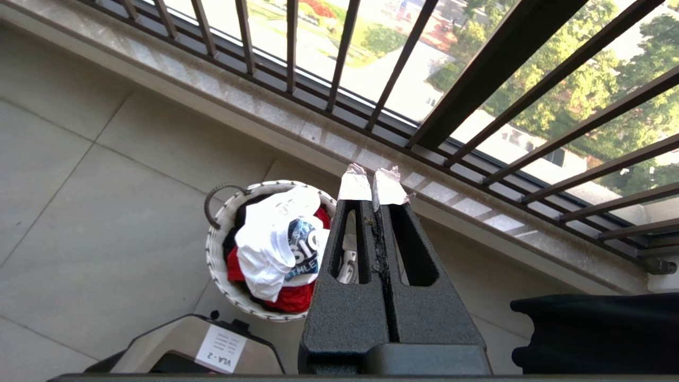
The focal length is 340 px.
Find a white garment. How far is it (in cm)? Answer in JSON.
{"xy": [267, 260], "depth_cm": 69.3}
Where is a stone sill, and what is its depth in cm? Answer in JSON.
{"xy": [262, 114], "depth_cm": 87.4}
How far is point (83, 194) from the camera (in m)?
1.008
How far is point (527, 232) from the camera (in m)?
0.935
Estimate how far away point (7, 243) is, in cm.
98.4
